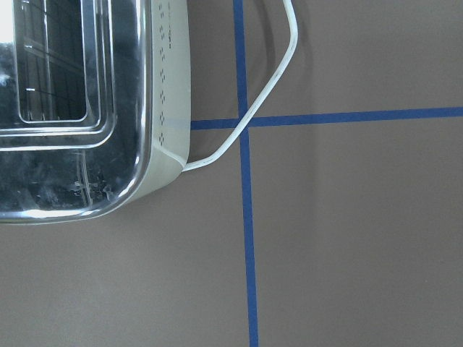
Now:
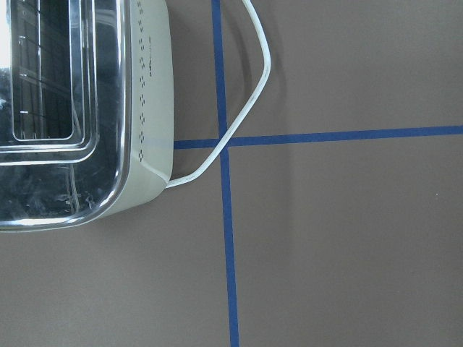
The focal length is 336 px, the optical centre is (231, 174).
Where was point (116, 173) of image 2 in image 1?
[137, 160]
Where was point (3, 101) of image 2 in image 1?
[7, 77]
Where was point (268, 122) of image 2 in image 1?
[292, 100]
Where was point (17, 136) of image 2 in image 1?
[23, 118]
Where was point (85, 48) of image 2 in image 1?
[98, 14]
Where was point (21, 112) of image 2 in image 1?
[27, 89]
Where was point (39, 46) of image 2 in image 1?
[45, 13]
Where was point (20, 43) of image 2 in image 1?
[23, 8]
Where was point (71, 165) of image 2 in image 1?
[84, 151]
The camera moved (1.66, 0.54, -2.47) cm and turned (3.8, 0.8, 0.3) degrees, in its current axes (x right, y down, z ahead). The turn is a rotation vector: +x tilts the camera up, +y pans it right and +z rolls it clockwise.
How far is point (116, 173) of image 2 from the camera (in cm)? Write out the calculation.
Match in image 1: (137, 160)
Lens distortion: small
Corrected for the turn = (137, 160) rotated by (-3.8, -0.8, -0.3) degrees = (132, 183)
Shift in x = 132 - 116 = 16 px
Pixels from centre = 132 - 231 = -99 px
Depth = (focal length · move right - pixels from centre · move ahead) / shift = (336 · 1.66 - (-99) · (-2.47)) / 16 = (557.76 - 244.53) / 16 = 313.23 / 16 = 19.6 cm
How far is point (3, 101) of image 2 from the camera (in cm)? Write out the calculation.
Match in image 1: (7, 77)
Lens distortion: small
Corrected for the turn = (7, 77) rotated by (-3.8, -0.8, -0.3) degrees = (4, 101)
Shift in x = 4 - 3 = 1 px, too small to triangulate
Depth ≈ 20.5 cm
